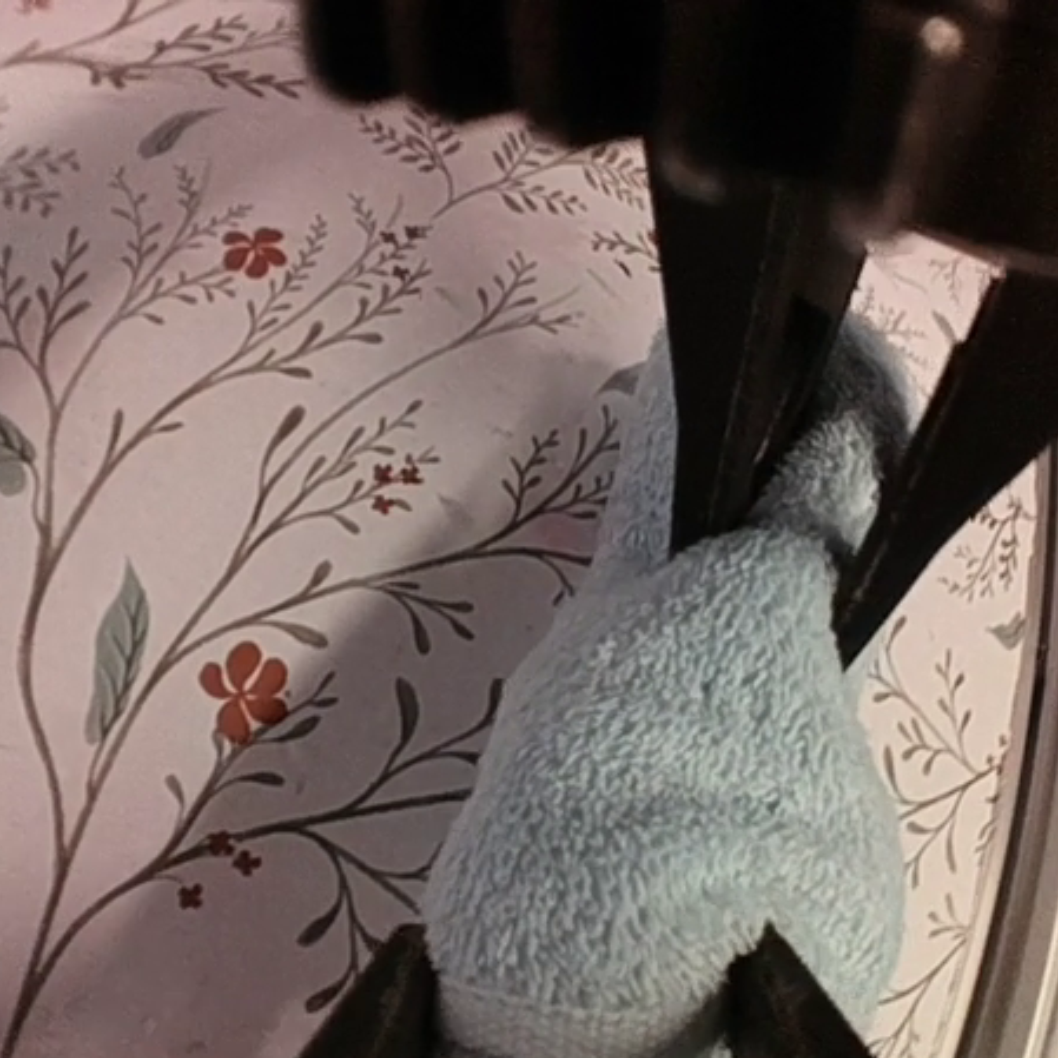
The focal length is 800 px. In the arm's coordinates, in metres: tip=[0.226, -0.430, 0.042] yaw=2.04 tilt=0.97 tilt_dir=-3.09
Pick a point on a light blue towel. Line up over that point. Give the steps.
Light blue towel: at (682, 795)
Where the gripper would land: (472, 939)
Gap right in the image ≈ 0.000 m
Gap up in the image ≈ 0.020 m
Image right, in the arm's axes = (cos(yaw), sin(yaw)) = (cos(2.04), sin(2.04)) = (-0.452, 0.892)
Image up, in the arm's axes = (-sin(yaw), cos(yaw)) = (-0.892, -0.452)
Move = gap right * image right + gap up * image up = 0.000 * (-0.452, 0.892) + 0.020 * (-0.892, -0.452) = (-0.018, -0.009) m
New position = tip + move = (0.226, -0.430) + (-0.018, -0.009) = (0.208, -0.439) m
Distance to move = sqrt((-0.018)^2 + (-0.009)^2) = 0.02012 m
Already lined up (within 0.02 m)? 0.02012 >= 0.02, so no
